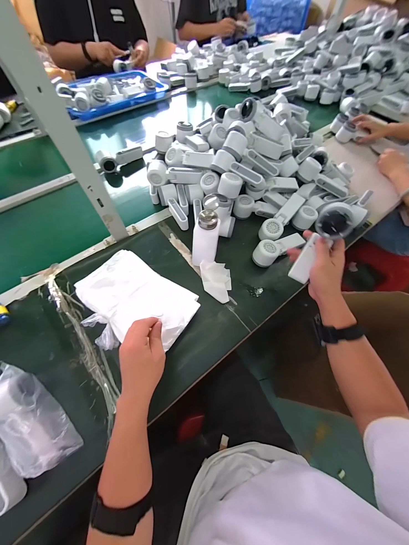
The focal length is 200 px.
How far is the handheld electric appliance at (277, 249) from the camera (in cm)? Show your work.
Edge pixels: (253, 261), (299, 234)
True size ≈ 14.5 cm
Size in the image = √((299 - 253)² + (261 - 234)²) = 53 px
Distance from the camera = focal length · true size / size in the image = 200 · 14.5 / 53 = 54.7 cm
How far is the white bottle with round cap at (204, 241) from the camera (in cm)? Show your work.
Edge pixels: (205, 209), (199, 266)
True size ≈ 13.6 cm
Size in the image = √((205 - 199)² + (266 - 209)²) = 57 px
Distance from the camera = focal length · true size / size in the image = 200 · 13.6 / 57 = 47.7 cm
